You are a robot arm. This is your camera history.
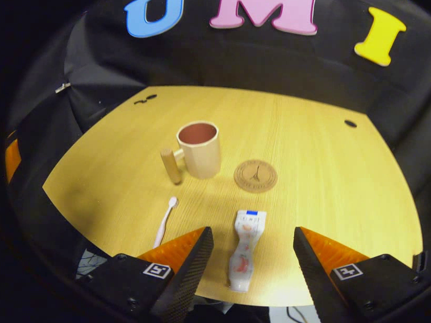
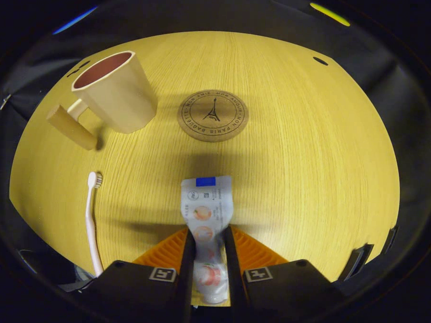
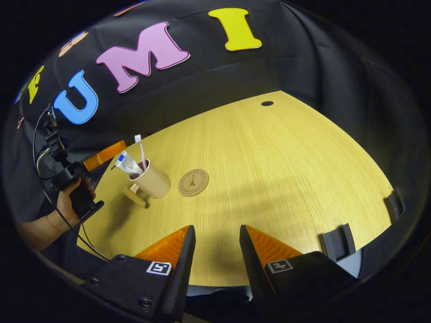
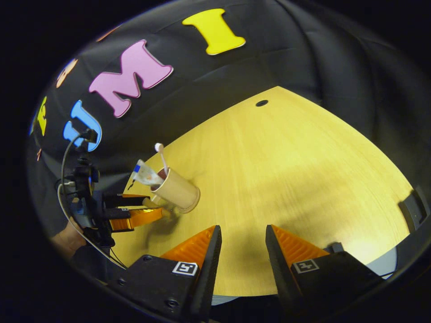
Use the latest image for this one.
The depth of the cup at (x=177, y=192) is 31 centimetres.
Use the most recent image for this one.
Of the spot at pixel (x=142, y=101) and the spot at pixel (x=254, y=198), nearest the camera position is the spot at pixel (x=254, y=198).
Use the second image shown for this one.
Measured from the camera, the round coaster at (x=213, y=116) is 20 centimetres away.
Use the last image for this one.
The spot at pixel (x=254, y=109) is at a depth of 50 centimetres.
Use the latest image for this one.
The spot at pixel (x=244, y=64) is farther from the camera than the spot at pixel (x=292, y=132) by 16 centimetres.
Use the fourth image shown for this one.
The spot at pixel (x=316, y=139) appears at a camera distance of 25 centimetres.
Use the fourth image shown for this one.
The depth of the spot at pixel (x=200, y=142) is 56 centimetres.
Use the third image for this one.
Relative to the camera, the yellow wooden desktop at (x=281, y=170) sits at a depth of 29 centimetres.
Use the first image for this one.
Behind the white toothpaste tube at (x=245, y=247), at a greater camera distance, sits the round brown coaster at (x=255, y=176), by 12 centimetres.
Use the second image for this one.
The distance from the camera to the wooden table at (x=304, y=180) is 18 centimetres.
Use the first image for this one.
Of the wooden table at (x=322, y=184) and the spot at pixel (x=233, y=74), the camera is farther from the spot at pixel (x=233, y=74).
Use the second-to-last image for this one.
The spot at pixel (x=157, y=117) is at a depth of 67 centimetres.
